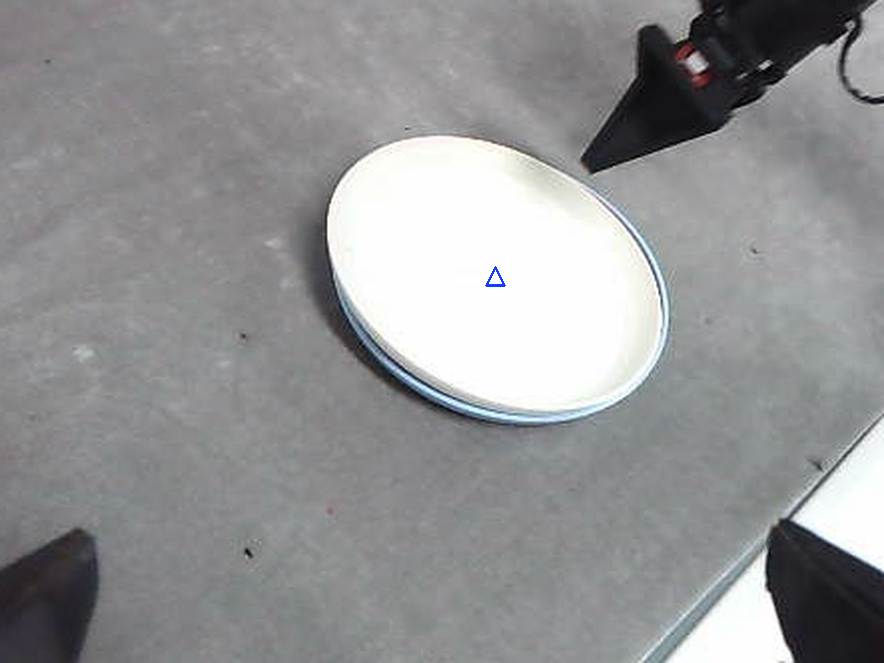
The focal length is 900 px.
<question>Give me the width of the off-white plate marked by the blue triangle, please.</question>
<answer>about 8.0 in</answer>
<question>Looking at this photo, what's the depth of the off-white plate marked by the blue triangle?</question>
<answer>about 21.2 in</answer>
